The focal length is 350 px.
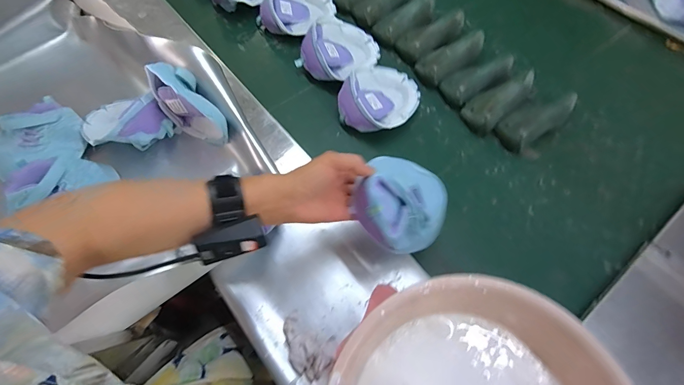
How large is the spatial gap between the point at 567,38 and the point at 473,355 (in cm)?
73.6

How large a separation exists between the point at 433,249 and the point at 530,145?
29.2 centimetres

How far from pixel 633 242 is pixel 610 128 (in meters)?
0.234

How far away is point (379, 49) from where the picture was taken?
752mm

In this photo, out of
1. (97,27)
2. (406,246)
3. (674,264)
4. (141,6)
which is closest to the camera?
(406,246)

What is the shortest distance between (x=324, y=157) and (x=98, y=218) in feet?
0.754

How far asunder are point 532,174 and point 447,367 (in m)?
0.391

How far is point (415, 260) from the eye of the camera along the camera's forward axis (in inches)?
21.15

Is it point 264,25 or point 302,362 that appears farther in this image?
point 264,25

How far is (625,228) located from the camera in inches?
22.42

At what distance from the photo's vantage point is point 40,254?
0.861ft

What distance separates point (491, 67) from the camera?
668mm

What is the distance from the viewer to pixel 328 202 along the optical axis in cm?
43.2

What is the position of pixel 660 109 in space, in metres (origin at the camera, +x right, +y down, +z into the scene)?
(0.637, -0.165, 0.698)

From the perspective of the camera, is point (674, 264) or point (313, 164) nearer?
point (313, 164)

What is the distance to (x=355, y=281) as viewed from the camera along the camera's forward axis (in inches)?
20.13

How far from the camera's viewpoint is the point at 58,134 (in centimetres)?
59.4

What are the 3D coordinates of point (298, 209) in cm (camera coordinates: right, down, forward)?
(-5.2, 2.0, 41.4)

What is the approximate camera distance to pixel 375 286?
19.83 inches

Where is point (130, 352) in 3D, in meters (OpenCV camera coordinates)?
(-0.280, 0.211, 0.462)

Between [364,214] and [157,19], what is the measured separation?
734 millimetres

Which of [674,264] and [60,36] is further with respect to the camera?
[60,36]

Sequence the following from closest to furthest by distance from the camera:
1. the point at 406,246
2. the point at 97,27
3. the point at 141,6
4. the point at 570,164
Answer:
the point at 406,246, the point at 570,164, the point at 97,27, the point at 141,6
